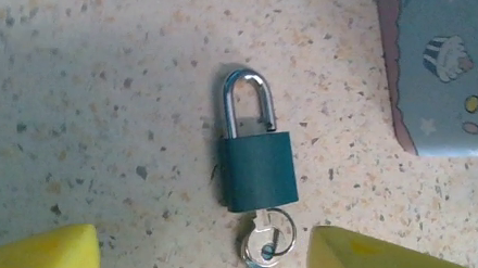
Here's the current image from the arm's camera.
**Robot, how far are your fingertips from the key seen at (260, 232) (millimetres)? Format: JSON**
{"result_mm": 58}

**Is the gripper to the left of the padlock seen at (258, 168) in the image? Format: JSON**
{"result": true}

